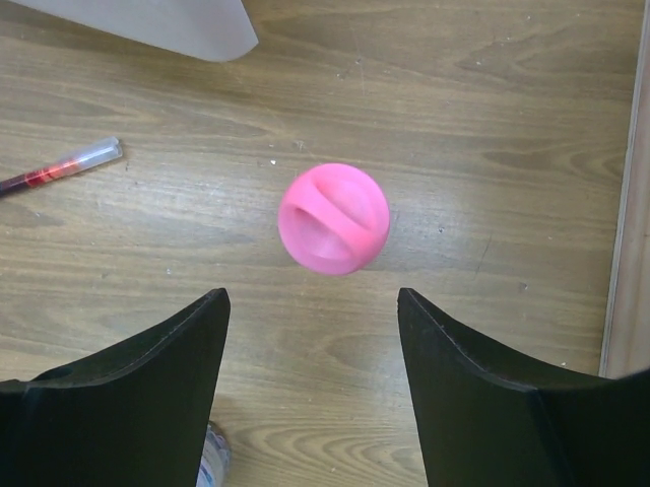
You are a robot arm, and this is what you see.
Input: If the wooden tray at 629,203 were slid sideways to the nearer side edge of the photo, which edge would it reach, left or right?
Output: Right
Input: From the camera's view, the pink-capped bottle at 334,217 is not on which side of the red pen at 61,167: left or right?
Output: Left
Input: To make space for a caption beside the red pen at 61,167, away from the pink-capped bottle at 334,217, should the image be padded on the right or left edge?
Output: Left
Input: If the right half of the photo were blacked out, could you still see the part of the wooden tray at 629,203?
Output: No
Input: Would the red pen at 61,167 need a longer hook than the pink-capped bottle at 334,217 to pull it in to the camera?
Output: Yes
